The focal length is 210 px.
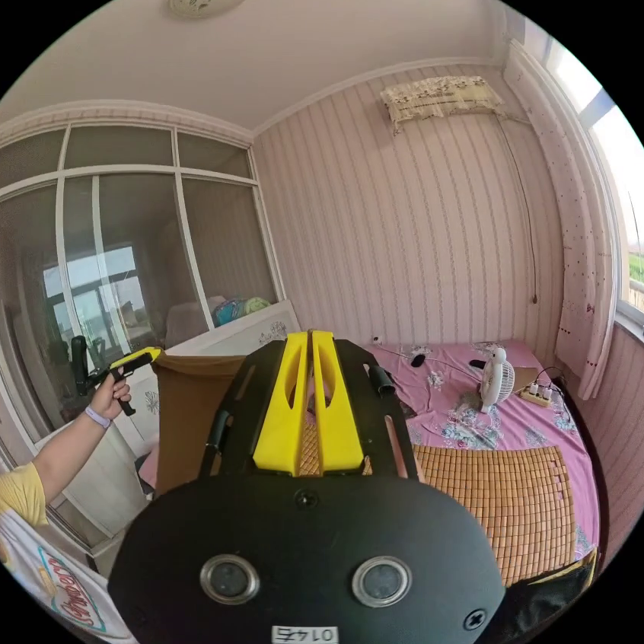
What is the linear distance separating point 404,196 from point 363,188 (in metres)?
0.41

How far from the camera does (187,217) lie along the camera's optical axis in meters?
1.68

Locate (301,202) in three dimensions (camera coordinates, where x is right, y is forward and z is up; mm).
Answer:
(-222, 2216, 1355)

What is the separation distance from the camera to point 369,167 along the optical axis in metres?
1.75

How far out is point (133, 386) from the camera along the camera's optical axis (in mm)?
1087

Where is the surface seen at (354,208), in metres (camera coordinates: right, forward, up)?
(0.337, 1.984, 1.146)

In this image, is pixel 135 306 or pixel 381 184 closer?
pixel 135 306

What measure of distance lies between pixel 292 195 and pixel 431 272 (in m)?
1.73

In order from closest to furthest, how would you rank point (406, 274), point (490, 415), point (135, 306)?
point (490, 415) < point (135, 306) < point (406, 274)

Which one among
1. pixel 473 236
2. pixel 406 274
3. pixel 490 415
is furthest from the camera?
pixel 406 274

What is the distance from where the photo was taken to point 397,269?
2.04m

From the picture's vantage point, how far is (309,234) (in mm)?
2320

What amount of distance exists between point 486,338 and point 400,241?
130.8 centimetres

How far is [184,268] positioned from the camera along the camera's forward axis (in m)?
1.69

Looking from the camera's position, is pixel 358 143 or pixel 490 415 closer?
pixel 490 415

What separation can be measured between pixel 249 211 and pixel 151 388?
2.19 meters

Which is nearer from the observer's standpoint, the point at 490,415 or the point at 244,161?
the point at 490,415

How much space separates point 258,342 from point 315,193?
1.72m

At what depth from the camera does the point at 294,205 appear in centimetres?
226.1

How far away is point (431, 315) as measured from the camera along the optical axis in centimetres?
205.2

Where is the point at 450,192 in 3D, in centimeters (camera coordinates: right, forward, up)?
(115.3, 151.7, 115.4)

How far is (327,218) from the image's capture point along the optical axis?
2.15 meters

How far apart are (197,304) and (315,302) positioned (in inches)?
53.87
